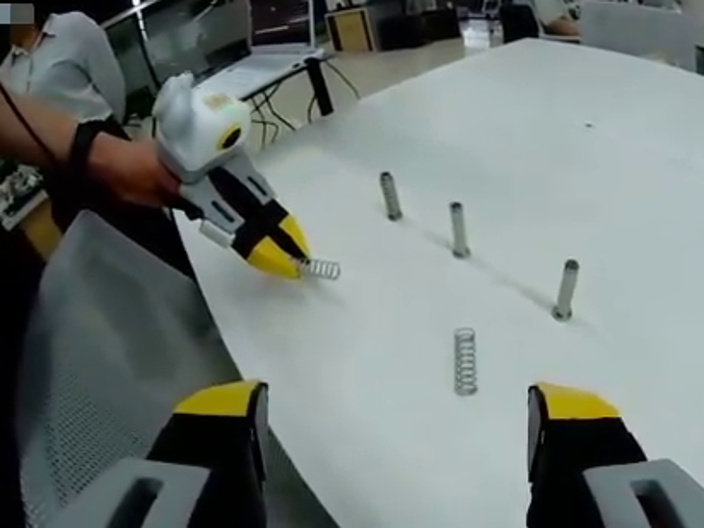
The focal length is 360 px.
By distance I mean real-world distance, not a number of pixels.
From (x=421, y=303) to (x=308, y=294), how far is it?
0.372 ft

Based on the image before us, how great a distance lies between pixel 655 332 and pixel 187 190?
405mm

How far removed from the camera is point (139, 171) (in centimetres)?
28.4

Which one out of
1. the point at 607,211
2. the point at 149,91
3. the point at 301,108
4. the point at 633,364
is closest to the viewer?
the point at 633,364

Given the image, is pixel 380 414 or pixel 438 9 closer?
pixel 380 414

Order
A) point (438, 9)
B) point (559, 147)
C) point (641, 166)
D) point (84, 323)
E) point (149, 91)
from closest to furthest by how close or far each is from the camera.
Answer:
point (84, 323) < point (641, 166) < point (559, 147) < point (438, 9) < point (149, 91)

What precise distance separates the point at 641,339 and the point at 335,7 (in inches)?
240.09

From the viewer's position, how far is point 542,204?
0.356 m

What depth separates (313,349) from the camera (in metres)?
0.306

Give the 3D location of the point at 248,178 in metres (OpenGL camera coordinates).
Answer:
(-0.100, 0.079, -0.329)

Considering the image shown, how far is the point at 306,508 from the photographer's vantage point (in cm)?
22.1

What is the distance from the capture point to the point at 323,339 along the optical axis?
31.2cm

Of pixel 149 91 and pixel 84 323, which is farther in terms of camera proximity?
pixel 149 91

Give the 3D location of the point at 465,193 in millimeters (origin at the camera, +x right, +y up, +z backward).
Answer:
(134, 82, -407)

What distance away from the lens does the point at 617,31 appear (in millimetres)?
797

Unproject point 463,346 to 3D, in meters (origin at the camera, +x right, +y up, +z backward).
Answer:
(0.084, -0.064, -0.264)

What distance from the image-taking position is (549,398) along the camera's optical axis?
0.087 metres

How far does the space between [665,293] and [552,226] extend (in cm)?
13.8

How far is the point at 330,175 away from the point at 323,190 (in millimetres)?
41

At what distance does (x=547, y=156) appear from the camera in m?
0.418

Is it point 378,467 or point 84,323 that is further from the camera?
point 84,323

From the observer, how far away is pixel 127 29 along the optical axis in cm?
421.5

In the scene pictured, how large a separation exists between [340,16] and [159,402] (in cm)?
551.7
